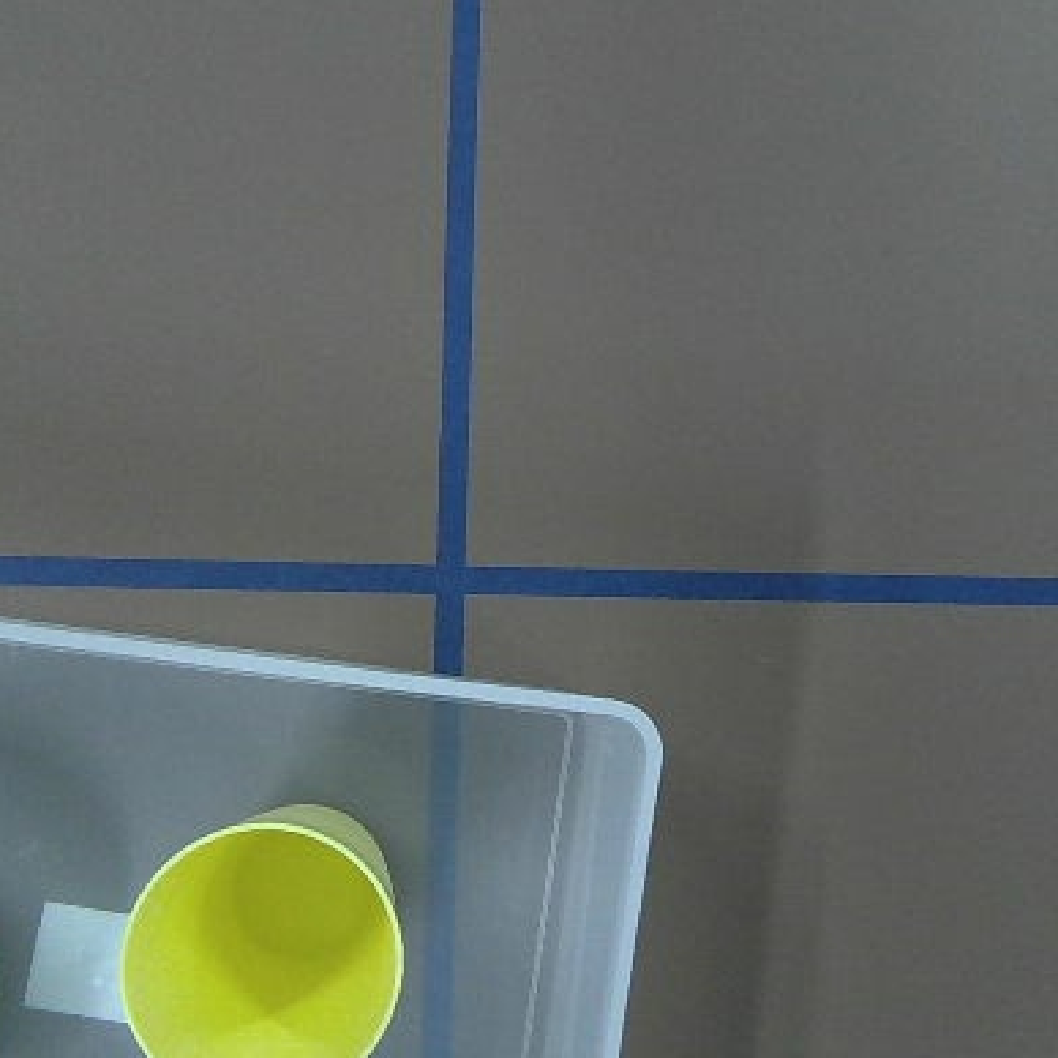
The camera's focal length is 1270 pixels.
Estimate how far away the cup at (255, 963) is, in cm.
39.8
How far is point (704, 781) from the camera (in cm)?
44.4
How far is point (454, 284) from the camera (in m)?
0.447
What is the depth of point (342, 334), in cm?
44.3
